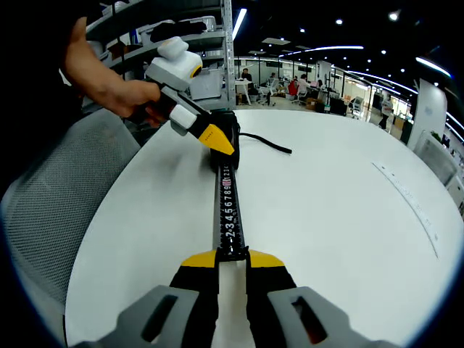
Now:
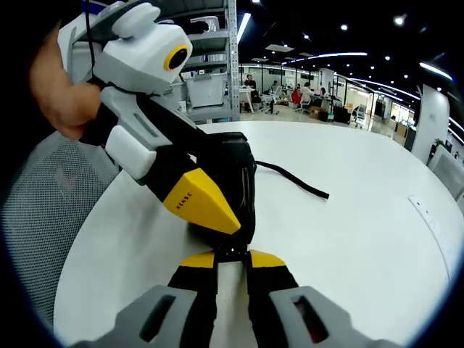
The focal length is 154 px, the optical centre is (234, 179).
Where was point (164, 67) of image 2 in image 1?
[190, 76]
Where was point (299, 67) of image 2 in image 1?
[296, 60]
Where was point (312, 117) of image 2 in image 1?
[308, 108]
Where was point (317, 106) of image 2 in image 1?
[314, 98]
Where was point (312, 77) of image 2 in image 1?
[310, 70]
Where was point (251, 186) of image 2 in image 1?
[234, 136]
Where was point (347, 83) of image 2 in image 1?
[345, 75]
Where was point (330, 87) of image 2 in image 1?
[326, 79]
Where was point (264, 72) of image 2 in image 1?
[261, 65]
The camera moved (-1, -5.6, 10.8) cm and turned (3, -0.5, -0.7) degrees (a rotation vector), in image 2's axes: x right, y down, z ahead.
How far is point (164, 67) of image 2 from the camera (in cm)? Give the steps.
In image 1: (190, 76)
Lens distortion: too large to triangulate
Estimated depth ≈ 8.8 cm
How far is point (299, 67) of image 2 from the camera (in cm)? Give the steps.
In image 1: (296, 60)
Lens distortion: too large to triangulate
Estimated depth ≈ 444.8 cm
